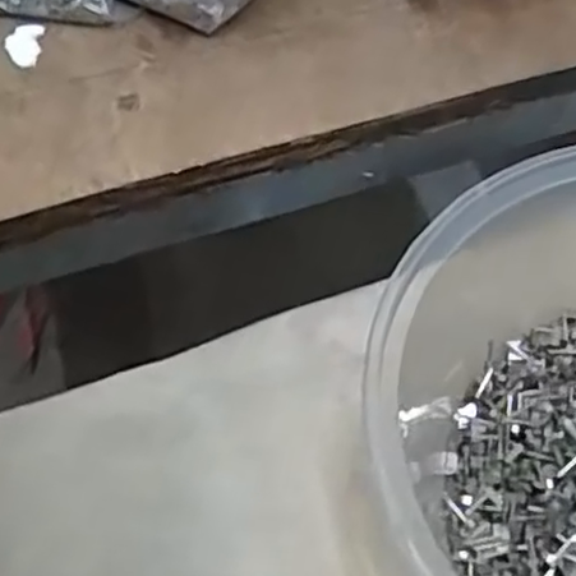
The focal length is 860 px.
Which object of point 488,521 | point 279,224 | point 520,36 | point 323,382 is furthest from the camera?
point 279,224

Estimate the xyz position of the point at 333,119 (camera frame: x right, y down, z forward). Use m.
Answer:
(0.015, -0.055, 0.278)

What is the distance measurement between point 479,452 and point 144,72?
0.17m

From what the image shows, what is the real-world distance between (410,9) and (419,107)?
0.157 feet

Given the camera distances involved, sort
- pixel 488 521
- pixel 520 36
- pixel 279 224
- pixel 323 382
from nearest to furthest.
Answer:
1. pixel 488 521
2. pixel 323 382
3. pixel 520 36
4. pixel 279 224

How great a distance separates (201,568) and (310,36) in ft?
0.58

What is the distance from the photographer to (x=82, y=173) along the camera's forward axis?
10.80 inches

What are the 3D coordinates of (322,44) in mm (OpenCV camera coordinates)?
(12, -86, 298)

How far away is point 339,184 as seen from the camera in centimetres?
33.3

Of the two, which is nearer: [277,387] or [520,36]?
[277,387]

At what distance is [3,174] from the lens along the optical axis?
10.95 inches

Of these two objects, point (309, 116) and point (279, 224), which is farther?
point (279, 224)

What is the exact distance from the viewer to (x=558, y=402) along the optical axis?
0.739ft

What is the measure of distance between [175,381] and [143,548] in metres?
0.05

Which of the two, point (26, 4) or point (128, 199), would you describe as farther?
point (26, 4)

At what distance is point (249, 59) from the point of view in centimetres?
29.7

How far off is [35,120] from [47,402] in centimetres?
9.0

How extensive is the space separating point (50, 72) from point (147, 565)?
0.544 ft

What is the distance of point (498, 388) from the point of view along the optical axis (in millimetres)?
238

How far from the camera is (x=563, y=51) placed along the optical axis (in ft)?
0.95

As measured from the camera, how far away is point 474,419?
0.24m

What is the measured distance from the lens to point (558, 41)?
29.1 cm

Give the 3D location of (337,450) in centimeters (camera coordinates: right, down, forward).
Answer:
(1.4, 4.5, 24.6)
